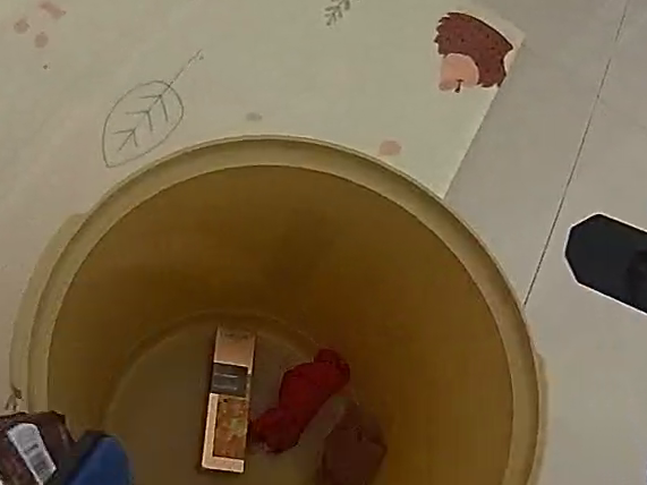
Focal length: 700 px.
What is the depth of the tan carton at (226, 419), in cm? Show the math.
True span ≈ 11.9 cm
Endpoints: (222, 472), (235, 329)
Span in pixels = √((235 - 222)² + (472 - 329)²) = 144 px
Depth = focal length × true span / span in pixels = 700 × 11.9 / 144 = 57.8 cm
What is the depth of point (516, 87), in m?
0.895
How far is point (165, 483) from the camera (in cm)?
51.5
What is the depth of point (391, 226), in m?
0.440
